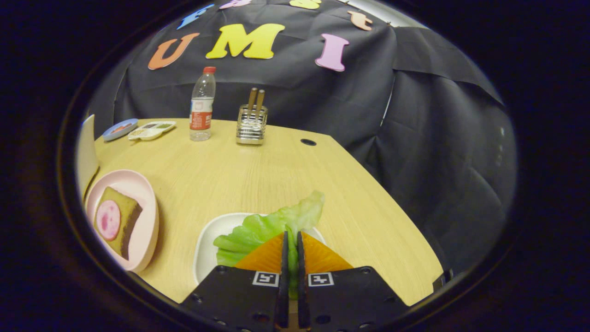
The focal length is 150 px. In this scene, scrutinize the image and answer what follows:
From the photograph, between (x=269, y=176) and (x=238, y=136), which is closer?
(x=269, y=176)

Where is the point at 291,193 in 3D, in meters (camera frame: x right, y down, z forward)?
(-0.014, 0.051, 0.265)

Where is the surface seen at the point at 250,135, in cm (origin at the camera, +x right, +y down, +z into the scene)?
(-12.9, -10.1, 37.4)

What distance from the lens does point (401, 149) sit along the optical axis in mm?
628

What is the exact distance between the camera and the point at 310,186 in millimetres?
297

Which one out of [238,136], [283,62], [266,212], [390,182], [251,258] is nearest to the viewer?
[251,258]

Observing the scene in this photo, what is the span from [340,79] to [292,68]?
26.0 cm

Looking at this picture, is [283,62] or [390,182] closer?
[283,62]

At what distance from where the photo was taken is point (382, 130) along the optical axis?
2.451ft

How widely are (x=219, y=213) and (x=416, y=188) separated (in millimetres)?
759

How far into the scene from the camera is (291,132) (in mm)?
606

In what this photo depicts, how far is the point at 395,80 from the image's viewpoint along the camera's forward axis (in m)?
0.586

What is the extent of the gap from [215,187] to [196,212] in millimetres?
69

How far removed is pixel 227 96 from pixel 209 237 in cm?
69.1

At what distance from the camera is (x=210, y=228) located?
0.143 metres

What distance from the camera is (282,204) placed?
235 mm

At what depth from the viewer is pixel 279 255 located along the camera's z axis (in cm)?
9.8

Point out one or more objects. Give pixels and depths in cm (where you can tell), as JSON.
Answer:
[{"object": "water bottle", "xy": [202, 105]}, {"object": "metal holder", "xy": [251, 123], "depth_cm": 35.7}, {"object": "pale wooden table", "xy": [258, 170], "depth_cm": 30.4}, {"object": "bread", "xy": [120, 219]}, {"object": "white tray", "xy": [205, 246], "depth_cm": 12.2}, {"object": "pink plate", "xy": [147, 203]}]
